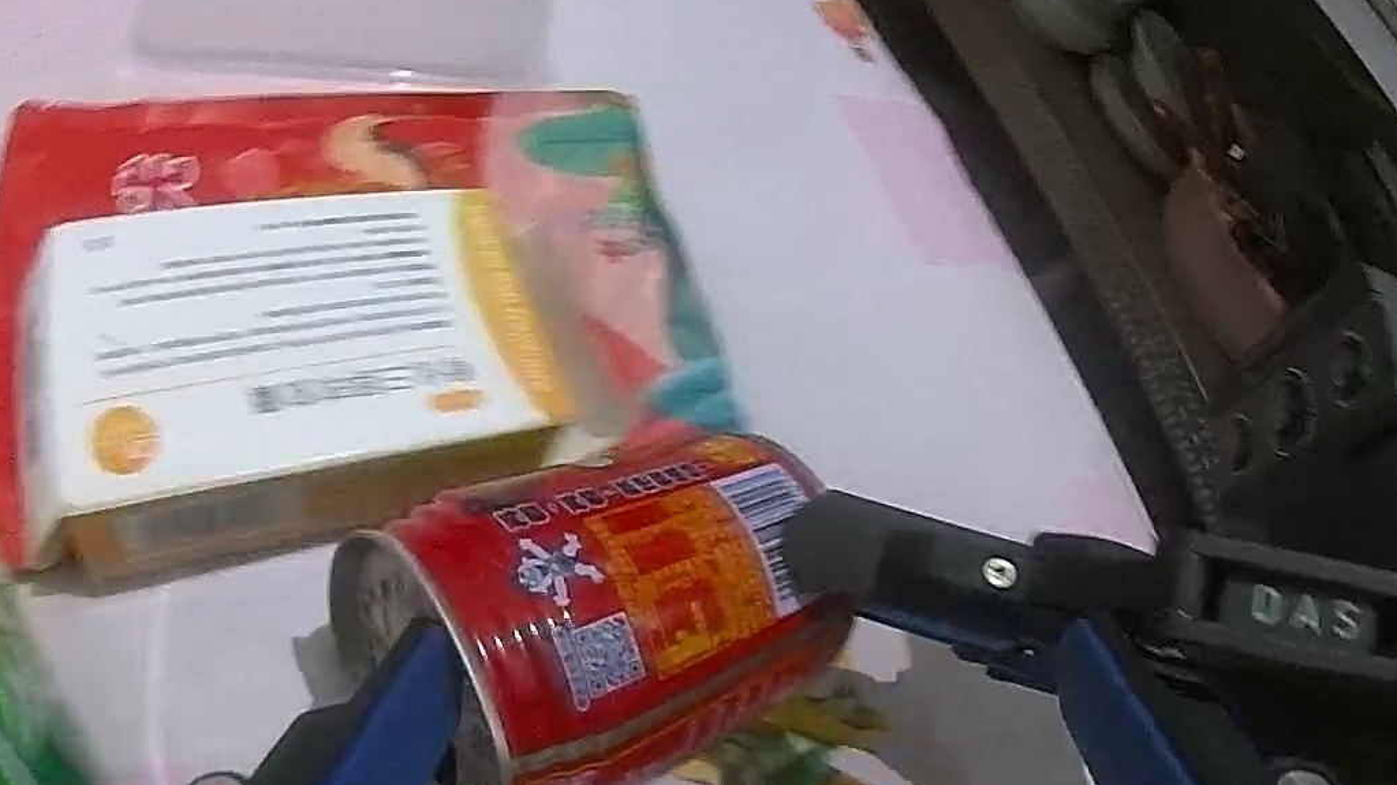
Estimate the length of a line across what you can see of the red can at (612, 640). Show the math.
Real size ~ 5.6 cm
Edge pixels: (535, 473), (670, 766)
Apparent size = sqrt((670 - 535)**2 + (766 - 473)**2) = 323 px
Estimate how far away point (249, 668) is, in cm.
15.0
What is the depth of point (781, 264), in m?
0.298
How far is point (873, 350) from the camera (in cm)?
30.1
